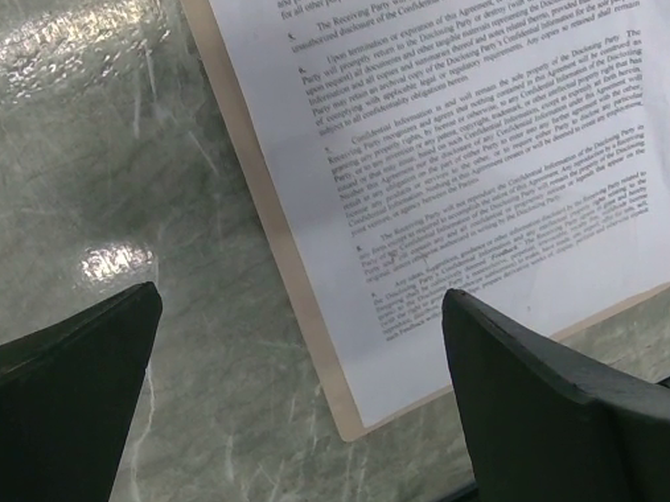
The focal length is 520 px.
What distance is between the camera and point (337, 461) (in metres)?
0.277

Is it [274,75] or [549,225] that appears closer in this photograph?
[274,75]

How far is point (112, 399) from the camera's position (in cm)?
11.8

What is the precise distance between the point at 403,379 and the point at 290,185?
0.122m

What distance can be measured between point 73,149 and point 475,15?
0.173 metres

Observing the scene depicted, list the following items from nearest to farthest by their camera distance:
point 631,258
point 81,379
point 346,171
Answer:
point 81,379 → point 346,171 → point 631,258

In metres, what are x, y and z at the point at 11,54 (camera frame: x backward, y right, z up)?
(-0.172, -0.112, 0.068)

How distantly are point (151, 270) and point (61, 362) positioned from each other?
0.398 feet

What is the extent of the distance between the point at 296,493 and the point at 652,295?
0.235 metres

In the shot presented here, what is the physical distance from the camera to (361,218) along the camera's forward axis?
234mm

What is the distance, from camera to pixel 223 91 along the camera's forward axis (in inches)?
7.80

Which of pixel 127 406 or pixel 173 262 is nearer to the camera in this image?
pixel 127 406

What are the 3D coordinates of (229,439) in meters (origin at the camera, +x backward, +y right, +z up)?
(-0.251, -0.052, -0.091)

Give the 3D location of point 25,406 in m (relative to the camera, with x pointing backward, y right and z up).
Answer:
(-0.083, -0.051, -0.025)

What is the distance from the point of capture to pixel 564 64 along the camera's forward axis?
0.241 metres

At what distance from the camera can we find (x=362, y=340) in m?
0.256

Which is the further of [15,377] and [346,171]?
[346,171]

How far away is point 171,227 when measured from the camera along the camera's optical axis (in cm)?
20.9

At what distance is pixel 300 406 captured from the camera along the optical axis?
0.258 meters

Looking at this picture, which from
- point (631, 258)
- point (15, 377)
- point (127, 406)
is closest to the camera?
point (15, 377)

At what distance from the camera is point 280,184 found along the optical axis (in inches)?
8.55

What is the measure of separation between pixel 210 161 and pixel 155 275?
53 millimetres

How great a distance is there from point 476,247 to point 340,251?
7.2cm
